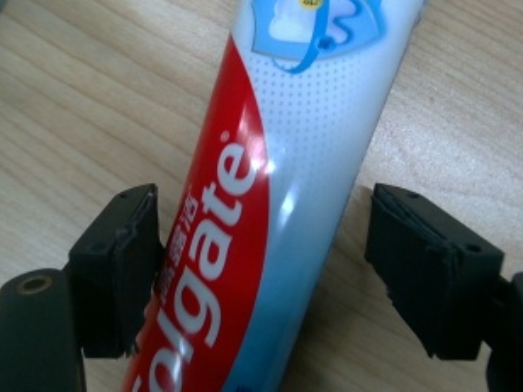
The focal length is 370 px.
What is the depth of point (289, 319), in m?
0.07
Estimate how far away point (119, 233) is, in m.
0.07
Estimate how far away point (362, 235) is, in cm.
10.7
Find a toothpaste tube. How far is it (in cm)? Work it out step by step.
Position in the image: (316, 48)
Opposite edges: (195, 156), (342, 212)
Span in pixels = sqrt((342 - 195)^2 + (212 - 156)^2) = 157 px
Physical span: about 3.4 cm
Depth = focal length * physical span / span in pixels = 370 * 3.4 / 157 = 8.0 cm
